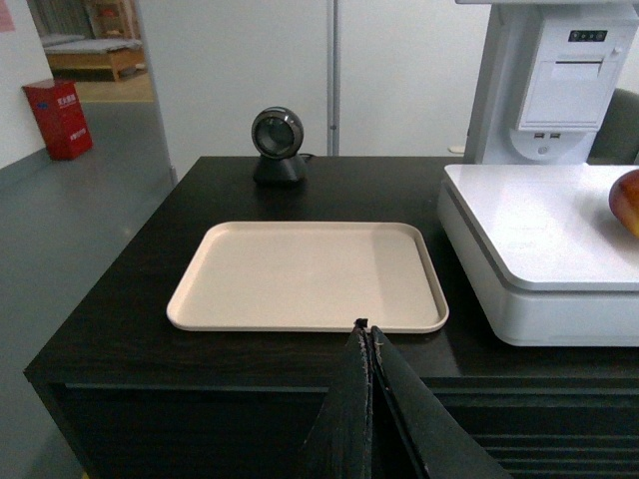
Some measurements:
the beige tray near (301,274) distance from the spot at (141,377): 20.9 cm.
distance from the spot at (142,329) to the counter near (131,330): 1.1 cm.
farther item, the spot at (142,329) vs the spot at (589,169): The spot at (589,169).
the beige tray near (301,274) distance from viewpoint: 50.1 cm.
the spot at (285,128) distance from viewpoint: 68.9 cm.
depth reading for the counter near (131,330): 41.9 cm.
